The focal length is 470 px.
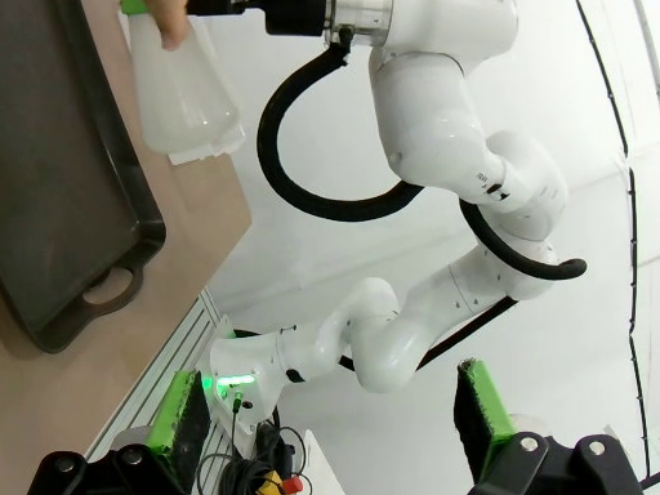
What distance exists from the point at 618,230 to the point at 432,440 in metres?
1.264

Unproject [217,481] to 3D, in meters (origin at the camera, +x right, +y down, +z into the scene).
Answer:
(-0.216, 0.458, 0.821)

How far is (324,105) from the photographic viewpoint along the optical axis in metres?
1.569

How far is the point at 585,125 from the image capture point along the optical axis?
5.038 ft

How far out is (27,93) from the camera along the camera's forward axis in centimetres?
38.4

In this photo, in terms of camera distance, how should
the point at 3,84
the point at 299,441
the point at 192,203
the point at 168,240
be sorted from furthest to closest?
the point at 299,441 > the point at 192,203 > the point at 168,240 > the point at 3,84

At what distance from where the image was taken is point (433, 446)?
209.3 cm

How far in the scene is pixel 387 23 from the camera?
353 millimetres

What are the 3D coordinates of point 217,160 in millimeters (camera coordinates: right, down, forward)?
(-223, -172, 900)

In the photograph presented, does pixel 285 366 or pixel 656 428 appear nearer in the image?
pixel 285 366

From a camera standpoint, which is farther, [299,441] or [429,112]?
[299,441]

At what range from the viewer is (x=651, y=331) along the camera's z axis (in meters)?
1.819

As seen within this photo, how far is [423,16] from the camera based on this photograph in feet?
1.143

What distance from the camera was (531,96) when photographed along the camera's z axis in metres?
1.525

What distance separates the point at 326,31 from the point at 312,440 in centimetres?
119.5

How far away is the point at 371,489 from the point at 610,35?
92.54 inches

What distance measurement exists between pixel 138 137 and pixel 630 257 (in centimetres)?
189.6

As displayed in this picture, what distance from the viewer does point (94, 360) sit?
1.310ft

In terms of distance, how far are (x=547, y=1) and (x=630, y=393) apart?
1863mm

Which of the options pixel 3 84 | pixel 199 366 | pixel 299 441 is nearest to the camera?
pixel 3 84

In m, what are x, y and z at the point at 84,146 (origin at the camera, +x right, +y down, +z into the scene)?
(-0.275, -0.113, 0.469)

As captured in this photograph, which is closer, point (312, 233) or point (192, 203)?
point (192, 203)

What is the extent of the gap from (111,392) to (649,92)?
1938 millimetres
